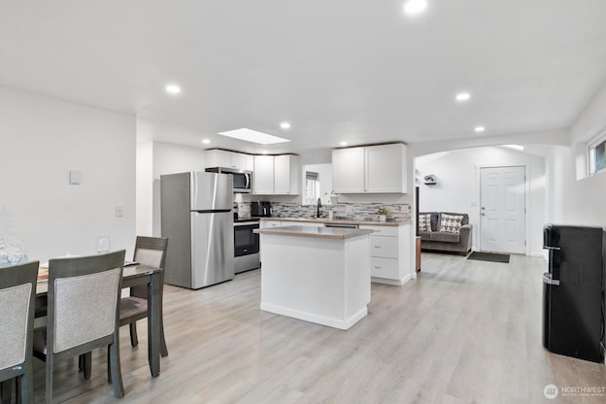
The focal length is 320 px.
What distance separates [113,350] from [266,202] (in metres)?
5.04

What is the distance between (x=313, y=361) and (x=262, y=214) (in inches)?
172

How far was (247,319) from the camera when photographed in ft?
11.3

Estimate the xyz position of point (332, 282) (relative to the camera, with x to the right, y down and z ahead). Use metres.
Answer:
(0.30, 0.81, 3.26)

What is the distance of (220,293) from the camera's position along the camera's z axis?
4.47 m

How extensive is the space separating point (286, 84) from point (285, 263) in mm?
1897

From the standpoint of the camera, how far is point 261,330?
3.17 m

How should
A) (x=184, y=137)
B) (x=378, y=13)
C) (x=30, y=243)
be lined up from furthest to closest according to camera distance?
1. (x=184, y=137)
2. (x=30, y=243)
3. (x=378, y=13)

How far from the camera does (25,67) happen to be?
241cm

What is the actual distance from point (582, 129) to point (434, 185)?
4.93m

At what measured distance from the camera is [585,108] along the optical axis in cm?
335

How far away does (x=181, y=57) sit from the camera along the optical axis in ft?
7.36

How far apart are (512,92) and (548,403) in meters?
2.46

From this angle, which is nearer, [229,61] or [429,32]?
[429,32]

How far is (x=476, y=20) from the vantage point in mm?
1750

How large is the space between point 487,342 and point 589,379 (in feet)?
2.35

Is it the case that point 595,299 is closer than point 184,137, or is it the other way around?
point 595,299

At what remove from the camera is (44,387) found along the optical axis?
2219 millimetres

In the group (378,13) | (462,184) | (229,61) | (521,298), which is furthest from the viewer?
(462,184)

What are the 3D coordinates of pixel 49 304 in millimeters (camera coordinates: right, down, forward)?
(-1371, 553, 1751)

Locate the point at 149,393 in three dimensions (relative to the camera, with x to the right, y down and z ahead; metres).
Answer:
(-1.01, 1.26, 2.13)

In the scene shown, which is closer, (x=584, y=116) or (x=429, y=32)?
(x=429, y=32)

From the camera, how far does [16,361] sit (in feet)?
5.35
